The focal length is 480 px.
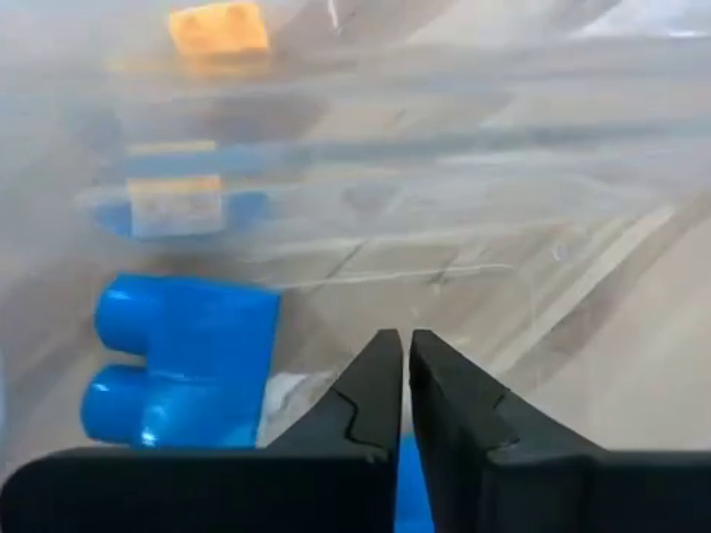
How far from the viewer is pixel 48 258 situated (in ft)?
0.597

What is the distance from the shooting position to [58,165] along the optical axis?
18.2 cm

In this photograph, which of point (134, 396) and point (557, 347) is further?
point (557, 347)

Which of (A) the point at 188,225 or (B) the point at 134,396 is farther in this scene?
(A) the point at 188,225

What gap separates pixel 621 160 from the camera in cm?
21.0

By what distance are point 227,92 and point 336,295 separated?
0.091 metres

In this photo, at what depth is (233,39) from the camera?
7.06 inches

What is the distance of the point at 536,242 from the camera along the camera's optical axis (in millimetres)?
206

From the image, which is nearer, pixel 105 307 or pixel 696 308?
pixel 105 307

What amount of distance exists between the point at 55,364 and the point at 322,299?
0.342 feet

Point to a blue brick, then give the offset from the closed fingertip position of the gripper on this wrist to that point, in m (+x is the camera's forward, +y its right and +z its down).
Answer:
[185,361], offset (0.045, -0.066, 0.011)

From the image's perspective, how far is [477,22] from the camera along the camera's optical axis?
7.91 inches

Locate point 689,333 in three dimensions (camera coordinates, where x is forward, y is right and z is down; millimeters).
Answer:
(215, 153, 31)

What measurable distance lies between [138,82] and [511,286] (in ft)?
0.561

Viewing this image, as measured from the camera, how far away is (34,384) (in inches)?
7.17

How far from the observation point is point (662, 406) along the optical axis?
0.214 meters

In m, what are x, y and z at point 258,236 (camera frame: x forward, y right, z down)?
(0.191, -0.038, -0.012)

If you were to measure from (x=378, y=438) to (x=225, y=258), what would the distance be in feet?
0.464
